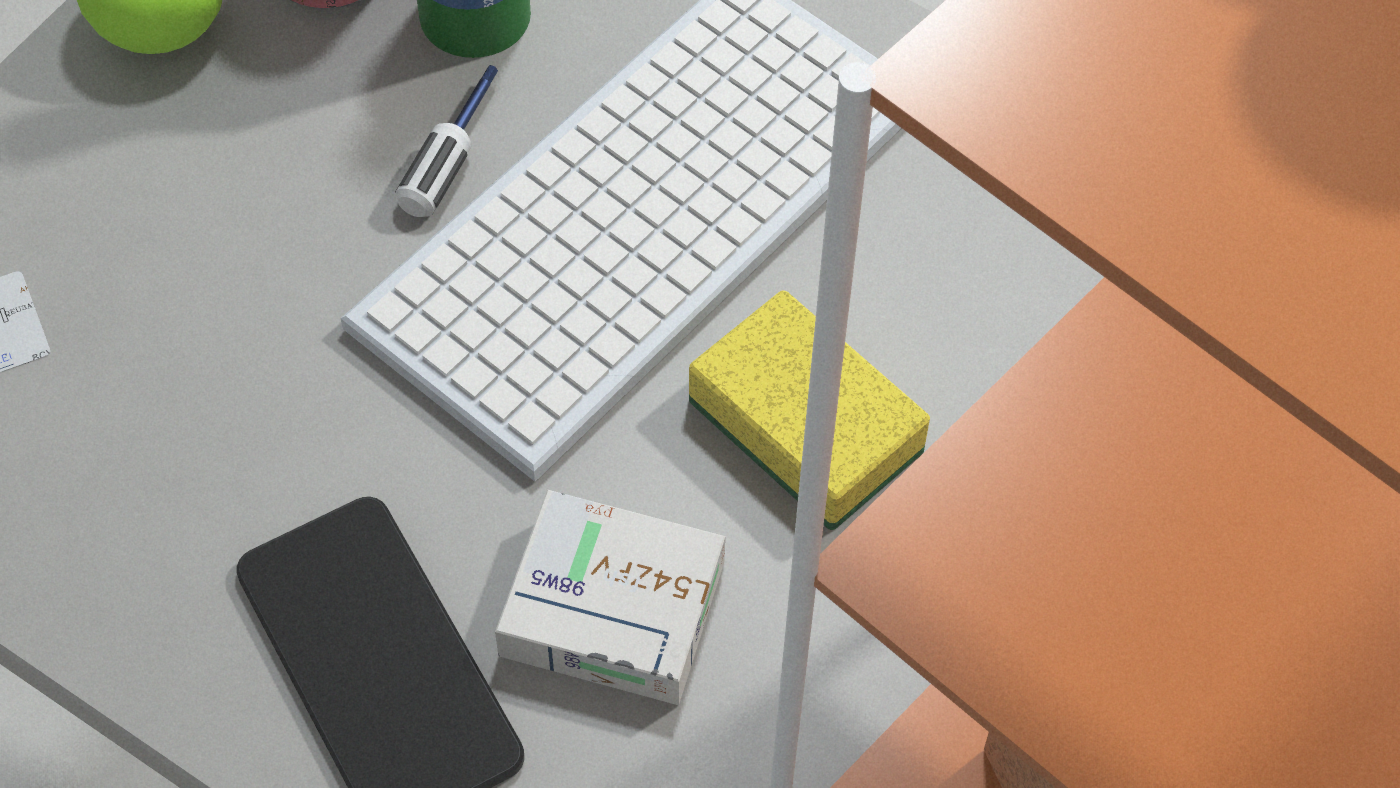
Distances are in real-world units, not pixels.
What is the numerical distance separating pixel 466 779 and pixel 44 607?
0.218 meters

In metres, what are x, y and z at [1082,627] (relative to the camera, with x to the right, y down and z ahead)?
(0.129, 0.079, 0.817)

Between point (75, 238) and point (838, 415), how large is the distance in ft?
1.317

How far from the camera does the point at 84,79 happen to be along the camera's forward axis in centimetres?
127.8

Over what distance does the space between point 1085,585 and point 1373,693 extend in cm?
10.1

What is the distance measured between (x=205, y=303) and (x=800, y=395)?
30.4 centimetres

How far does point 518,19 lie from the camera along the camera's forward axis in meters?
1.282

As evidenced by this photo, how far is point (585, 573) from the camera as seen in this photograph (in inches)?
43.42

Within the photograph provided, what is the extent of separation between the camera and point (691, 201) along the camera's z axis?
4.020ft

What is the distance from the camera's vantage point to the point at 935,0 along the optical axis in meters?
2.283

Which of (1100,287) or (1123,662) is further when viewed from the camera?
(1100,287)

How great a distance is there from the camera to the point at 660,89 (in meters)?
1.261

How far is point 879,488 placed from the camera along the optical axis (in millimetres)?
1154

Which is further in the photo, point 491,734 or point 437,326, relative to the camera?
point 437,326

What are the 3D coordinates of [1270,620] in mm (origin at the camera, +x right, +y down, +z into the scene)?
(193, 77, 819)

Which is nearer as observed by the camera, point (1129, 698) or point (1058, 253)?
point (1129, 698)

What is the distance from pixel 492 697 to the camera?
1.093 metres

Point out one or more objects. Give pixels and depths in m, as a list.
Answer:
- keyboard (619, 228): 1.213 m
- box (611, 597): 1.097 m
